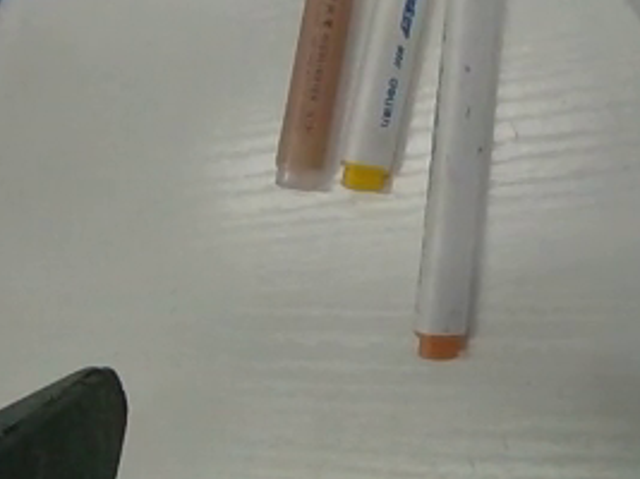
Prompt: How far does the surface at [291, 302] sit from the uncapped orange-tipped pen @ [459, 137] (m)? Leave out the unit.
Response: 0.066

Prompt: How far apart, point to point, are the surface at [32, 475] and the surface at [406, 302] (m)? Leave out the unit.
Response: 0.136

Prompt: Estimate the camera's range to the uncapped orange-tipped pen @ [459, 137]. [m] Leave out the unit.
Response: 0.226

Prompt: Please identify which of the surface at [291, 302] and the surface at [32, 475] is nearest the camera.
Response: surface at [32, 475]

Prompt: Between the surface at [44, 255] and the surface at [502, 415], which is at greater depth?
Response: surface at [44, 255]

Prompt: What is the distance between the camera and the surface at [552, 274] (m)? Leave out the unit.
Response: 0.223

